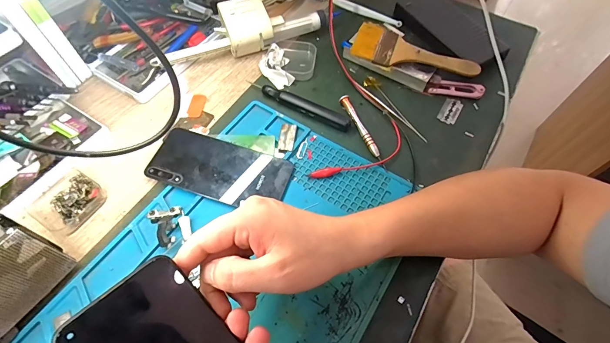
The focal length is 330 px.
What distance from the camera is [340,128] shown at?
1.324 feet

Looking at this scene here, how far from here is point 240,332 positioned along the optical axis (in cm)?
22.8

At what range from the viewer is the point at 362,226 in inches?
10.05

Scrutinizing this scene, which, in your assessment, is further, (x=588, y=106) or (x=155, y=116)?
(x=588, y=106)

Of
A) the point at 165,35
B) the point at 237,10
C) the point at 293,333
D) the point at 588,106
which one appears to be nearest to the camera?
the point at 293,333

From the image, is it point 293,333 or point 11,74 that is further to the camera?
point 11,74

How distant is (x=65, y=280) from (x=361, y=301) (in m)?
0.282

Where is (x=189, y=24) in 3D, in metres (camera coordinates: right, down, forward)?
(-0.173, -0.220, 0.490)

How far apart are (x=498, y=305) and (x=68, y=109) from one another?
698 millimetres

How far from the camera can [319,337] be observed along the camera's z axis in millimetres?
289

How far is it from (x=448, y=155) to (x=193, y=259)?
0.307 m

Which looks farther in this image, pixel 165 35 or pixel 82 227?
pixel 165 35

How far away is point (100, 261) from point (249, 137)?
0.200 m

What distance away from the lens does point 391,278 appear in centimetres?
31.4

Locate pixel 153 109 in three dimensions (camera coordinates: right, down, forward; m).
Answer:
(-0.198, -0.080, 0.428)

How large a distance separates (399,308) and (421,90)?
27.8 centimetres

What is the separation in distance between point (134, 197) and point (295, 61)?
27.9 cm

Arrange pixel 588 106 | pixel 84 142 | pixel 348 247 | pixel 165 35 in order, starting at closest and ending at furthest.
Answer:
pixel 348 247 < pixel 84 142 < pixel 165 35 < pixel 588 106

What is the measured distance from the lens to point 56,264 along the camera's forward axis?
299 millimetres

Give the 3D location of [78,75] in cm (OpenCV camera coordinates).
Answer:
(-30.3, -12.9, 43.8)

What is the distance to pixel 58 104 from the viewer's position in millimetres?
422

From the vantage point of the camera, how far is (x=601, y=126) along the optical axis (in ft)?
3.098

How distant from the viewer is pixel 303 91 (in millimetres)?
444
